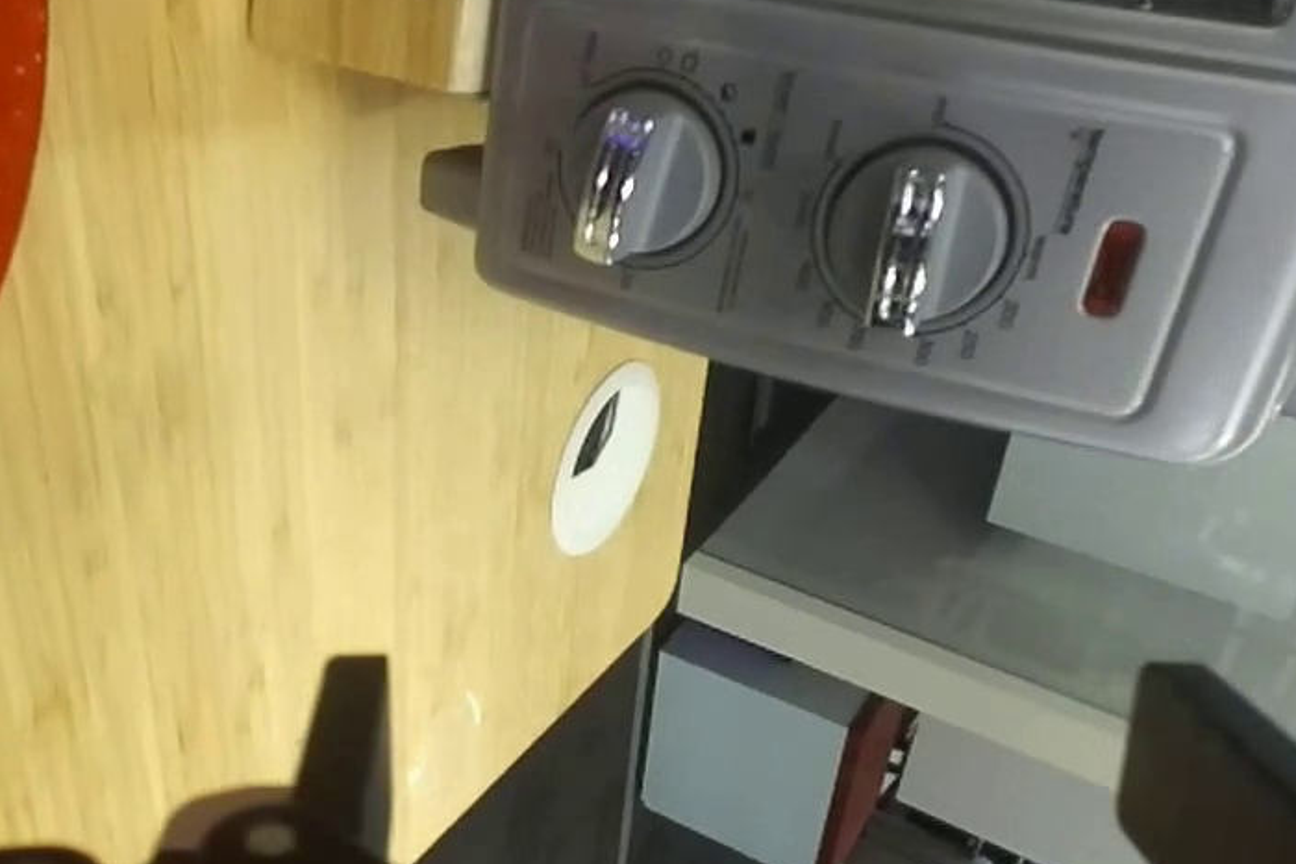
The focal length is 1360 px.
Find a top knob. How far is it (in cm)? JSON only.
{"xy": [652, 180], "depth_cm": 29.1}
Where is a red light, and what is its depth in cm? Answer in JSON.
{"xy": [1121, 235], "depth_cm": 26.7}
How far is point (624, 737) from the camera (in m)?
3.335
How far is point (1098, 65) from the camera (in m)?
0.255
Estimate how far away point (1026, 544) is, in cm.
306.8
